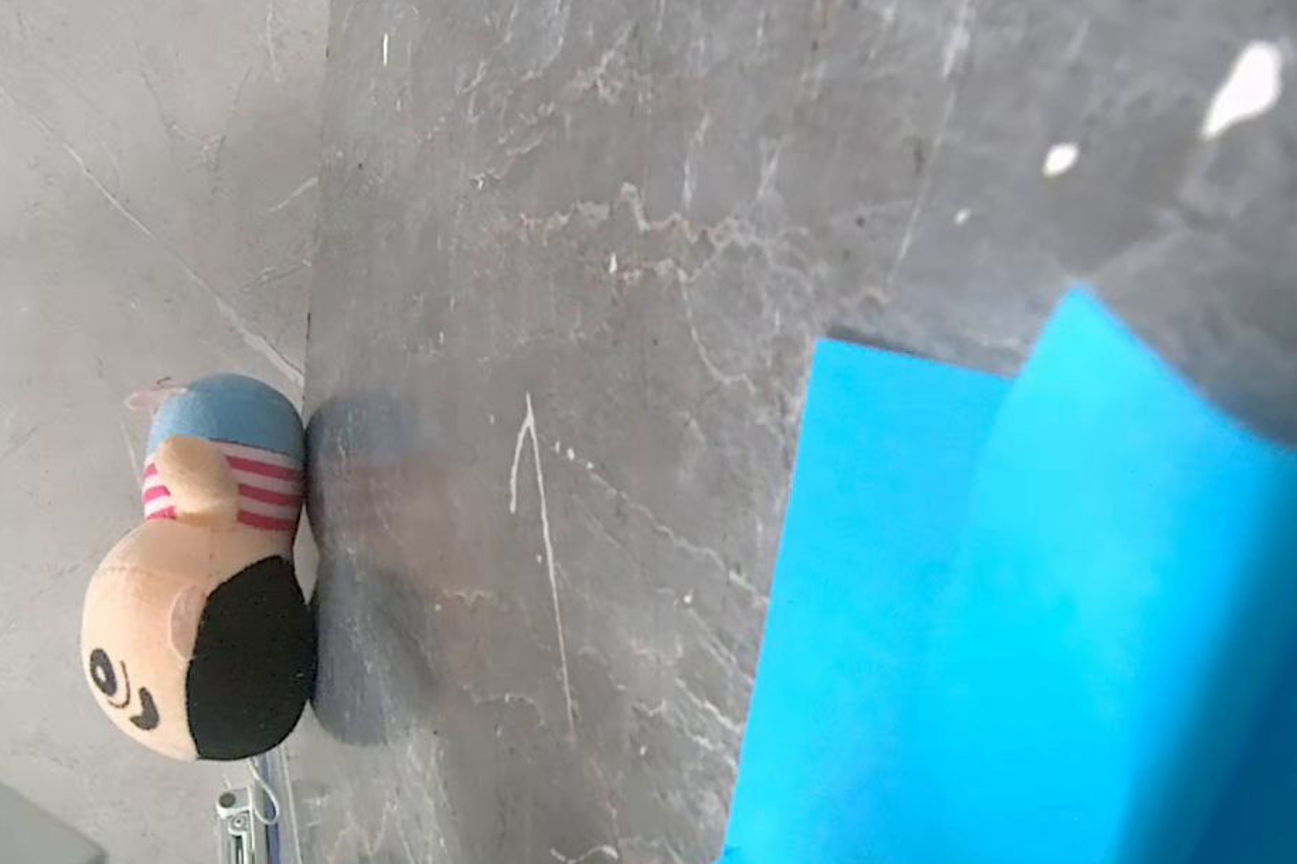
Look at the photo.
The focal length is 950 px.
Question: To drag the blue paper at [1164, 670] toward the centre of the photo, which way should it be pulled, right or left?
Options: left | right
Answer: left

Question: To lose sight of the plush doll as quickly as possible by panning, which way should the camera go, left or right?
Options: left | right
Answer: right

